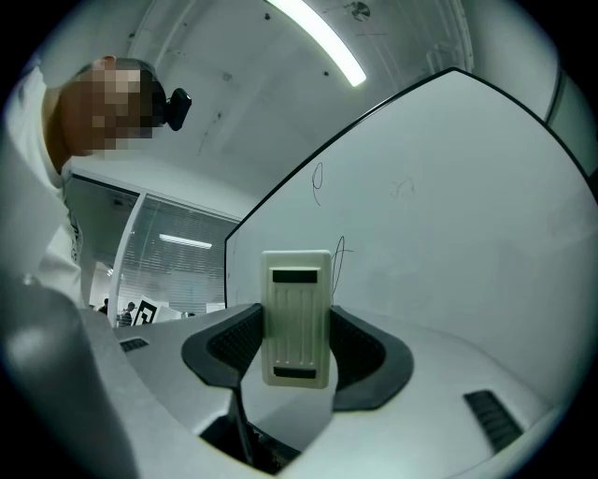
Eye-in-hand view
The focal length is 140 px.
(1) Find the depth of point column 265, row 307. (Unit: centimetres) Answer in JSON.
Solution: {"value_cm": 9.6}
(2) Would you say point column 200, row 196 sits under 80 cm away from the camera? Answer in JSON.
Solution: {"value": false}
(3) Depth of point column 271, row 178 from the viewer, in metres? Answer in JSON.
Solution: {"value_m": 2.605}
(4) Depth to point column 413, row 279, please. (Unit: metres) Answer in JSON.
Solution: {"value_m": 0.183}
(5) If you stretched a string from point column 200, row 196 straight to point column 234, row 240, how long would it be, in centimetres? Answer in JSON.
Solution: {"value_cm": 128.8}
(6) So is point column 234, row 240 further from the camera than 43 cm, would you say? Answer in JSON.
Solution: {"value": true}
